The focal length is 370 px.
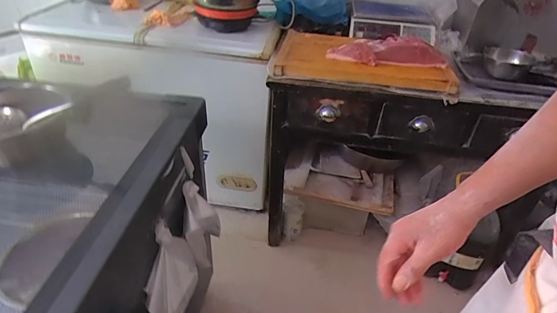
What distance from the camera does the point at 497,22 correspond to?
1.513 metres

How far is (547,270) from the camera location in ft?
1.387

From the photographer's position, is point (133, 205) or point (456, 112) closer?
point (133, 205)

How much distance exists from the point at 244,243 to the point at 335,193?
0.508 meters

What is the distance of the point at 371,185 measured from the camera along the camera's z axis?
174.1 cm

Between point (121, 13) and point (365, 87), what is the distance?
104.4cm

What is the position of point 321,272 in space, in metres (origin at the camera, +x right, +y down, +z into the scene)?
(0.210, 0.567, 1.797)

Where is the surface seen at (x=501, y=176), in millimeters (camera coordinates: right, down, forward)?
(277, 24, 458)

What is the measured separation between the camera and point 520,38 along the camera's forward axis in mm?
1499

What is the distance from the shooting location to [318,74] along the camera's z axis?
4.226 ft

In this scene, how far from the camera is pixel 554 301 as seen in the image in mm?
409

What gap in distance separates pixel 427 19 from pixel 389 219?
3.136ft

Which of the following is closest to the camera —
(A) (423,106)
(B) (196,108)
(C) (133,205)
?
(C) (133,205)

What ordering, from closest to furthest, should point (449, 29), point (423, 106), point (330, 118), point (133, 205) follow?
1. point (133, 205)
2. point (423, 106)
3. point (330, 118)
4. point (449, 29)

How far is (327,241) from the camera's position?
1.846 m

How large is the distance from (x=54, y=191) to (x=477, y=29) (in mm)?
1690

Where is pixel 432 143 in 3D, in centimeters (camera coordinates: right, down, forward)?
(56.9, -4.8, 135.7)

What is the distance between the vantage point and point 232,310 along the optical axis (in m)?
1.457

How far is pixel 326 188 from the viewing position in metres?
1.695

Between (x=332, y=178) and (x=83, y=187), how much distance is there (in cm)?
105.2

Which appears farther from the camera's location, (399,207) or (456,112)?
(399,207)

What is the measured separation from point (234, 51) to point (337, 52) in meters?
0.403

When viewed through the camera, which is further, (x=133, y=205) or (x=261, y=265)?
(x=261, y=265)
